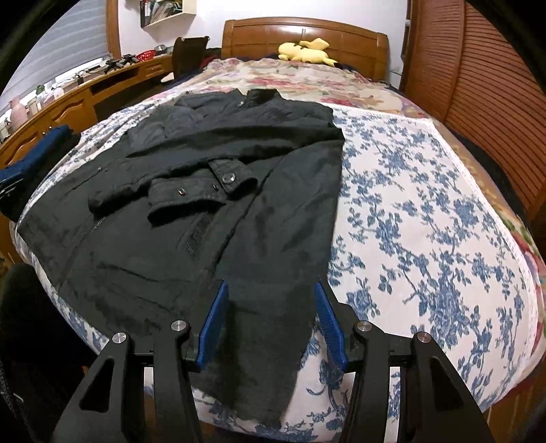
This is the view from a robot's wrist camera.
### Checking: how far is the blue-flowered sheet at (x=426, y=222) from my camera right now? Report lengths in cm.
18.6 centimeters.

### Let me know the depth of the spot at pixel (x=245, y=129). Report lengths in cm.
24.9 centimeters.

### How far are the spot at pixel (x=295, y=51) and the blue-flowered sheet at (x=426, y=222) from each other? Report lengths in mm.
1640 millimeters.

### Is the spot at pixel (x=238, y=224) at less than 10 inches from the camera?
Yes.

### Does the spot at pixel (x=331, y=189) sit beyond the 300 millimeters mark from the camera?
No.

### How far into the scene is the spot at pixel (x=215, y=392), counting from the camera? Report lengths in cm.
9.3 centimeters.

